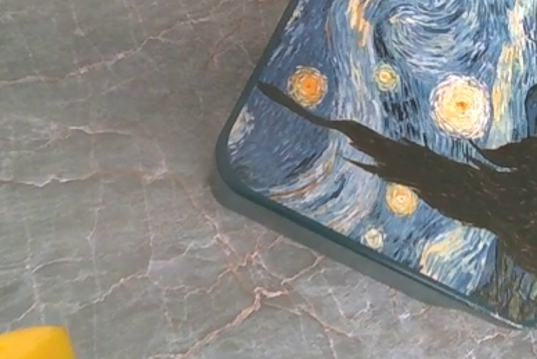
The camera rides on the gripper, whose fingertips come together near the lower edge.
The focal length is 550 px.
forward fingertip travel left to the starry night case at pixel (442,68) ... 4.5 in
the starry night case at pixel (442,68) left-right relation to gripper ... Right
